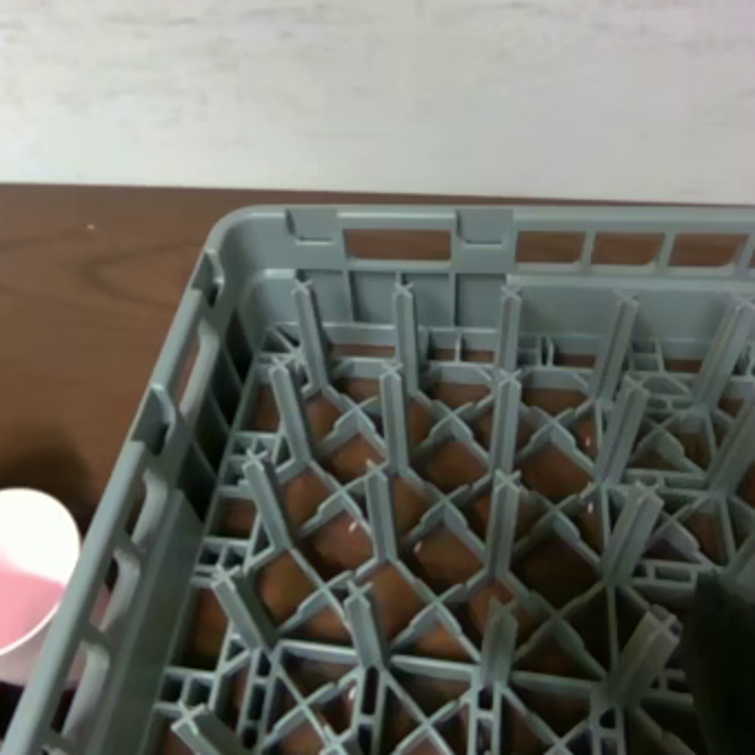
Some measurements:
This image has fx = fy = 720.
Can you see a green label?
no
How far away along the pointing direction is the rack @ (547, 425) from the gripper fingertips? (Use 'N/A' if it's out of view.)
Looks like 266 millimetres.
